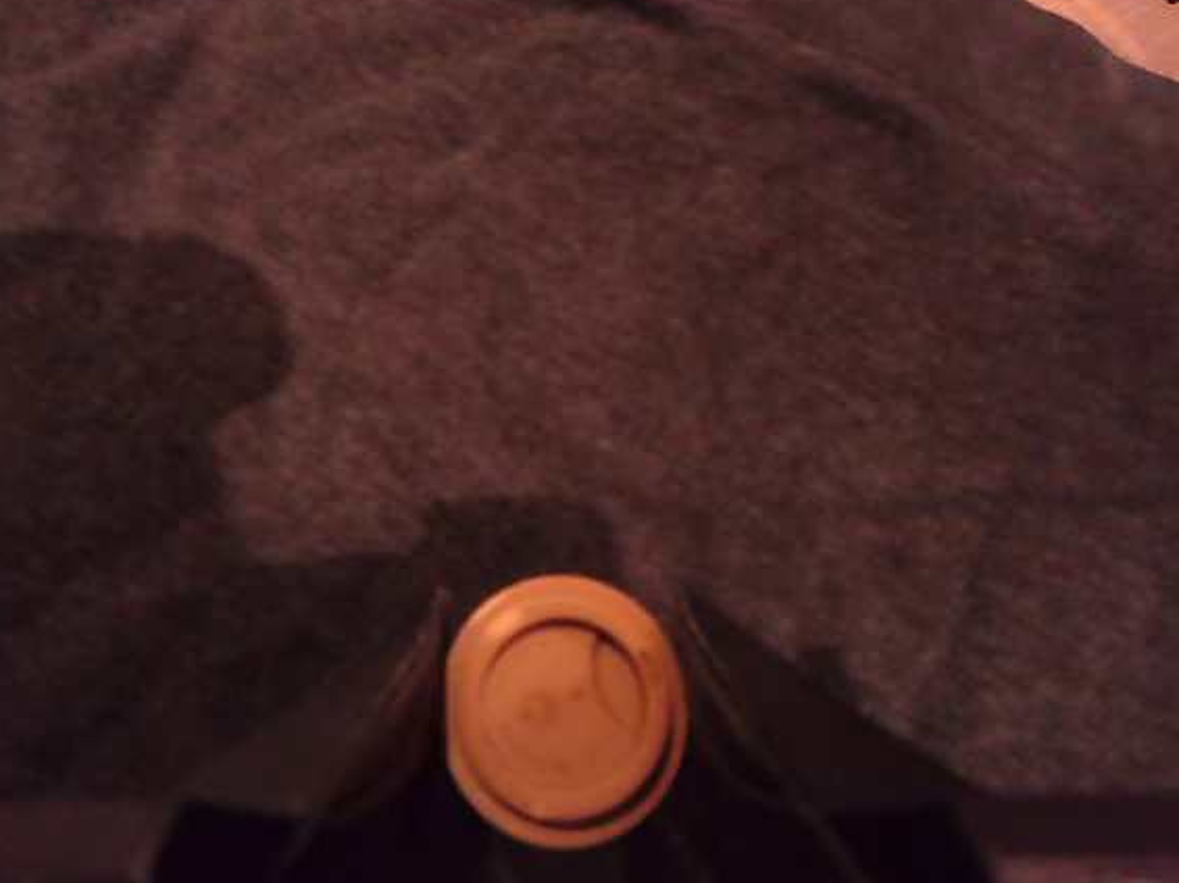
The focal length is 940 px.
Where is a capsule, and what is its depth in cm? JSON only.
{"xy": [565, 713], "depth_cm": 10.2}
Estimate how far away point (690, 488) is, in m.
0.160
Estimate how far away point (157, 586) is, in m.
0.141
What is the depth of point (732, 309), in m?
0.177
